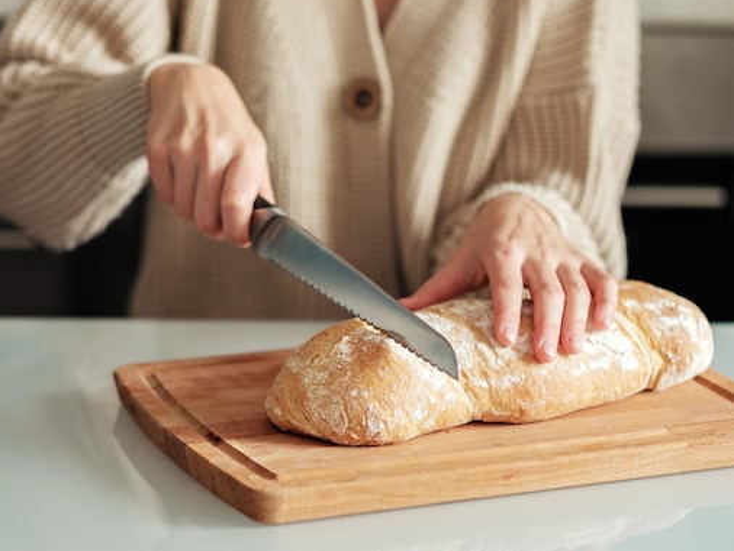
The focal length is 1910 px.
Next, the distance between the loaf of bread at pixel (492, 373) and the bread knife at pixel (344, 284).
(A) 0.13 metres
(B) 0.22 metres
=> A
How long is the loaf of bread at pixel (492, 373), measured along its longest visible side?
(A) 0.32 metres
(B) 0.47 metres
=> A
